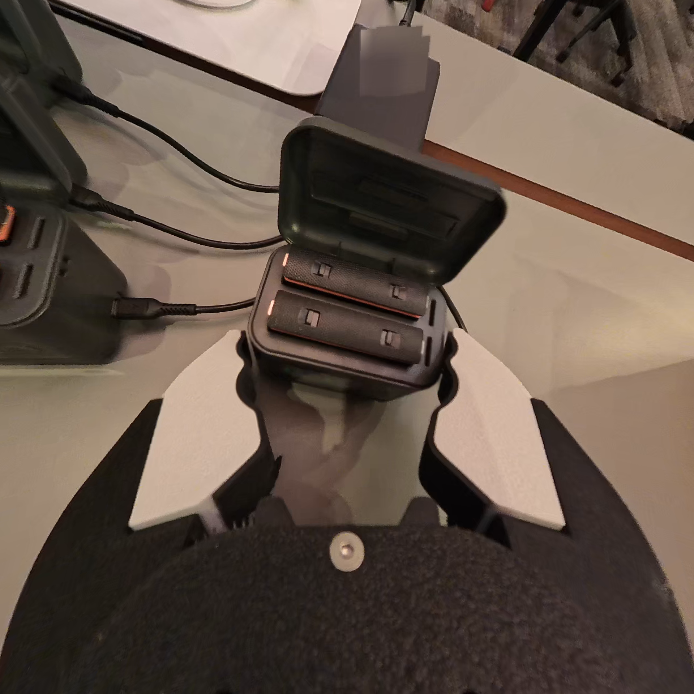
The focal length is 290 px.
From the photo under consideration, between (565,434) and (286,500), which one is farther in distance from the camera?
(286,500)

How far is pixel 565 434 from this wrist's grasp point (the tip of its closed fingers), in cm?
9.4

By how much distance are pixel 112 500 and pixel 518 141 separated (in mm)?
344

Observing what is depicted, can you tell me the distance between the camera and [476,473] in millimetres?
66

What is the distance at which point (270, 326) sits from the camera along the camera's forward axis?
0.10 m

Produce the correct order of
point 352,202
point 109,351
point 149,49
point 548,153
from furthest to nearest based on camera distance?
point 548,153 → point 149,49 → point 109,351 → point 352,202

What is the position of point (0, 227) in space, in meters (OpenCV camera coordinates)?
(-0.108, -0.037, 0.090)

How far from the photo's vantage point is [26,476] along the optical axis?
0.12m

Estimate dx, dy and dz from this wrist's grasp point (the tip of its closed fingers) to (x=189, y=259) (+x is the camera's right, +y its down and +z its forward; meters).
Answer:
(-0.085, -0.038, 0.012)

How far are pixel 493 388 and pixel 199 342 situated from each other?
0.13m

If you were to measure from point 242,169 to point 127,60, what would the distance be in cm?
10.2

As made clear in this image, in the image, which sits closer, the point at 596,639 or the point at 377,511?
the point at 596,639

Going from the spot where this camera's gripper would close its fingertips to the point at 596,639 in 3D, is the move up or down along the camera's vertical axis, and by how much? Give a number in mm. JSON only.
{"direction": "down", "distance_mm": 50}

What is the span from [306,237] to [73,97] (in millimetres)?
161

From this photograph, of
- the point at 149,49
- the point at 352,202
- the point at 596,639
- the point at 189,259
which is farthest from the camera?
the point at 149,49

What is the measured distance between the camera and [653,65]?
77.17 inches

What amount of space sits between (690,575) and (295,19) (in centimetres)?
45.4

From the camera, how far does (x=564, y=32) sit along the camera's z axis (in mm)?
1784

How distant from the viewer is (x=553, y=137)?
10.37 inches

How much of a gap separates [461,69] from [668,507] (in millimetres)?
368

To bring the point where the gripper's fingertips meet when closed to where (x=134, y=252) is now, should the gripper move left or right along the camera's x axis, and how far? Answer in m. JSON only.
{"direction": "left", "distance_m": 0.110}

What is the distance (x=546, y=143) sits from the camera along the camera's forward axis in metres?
0.26

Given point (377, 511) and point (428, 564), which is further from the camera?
point (377, 511)

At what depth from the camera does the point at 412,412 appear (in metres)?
0.16

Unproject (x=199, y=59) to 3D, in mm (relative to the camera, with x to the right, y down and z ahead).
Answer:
(-101, -196, 199)

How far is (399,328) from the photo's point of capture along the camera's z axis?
109 mm

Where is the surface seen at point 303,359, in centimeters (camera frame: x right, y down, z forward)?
(-1.5, 0.4, 10.4)
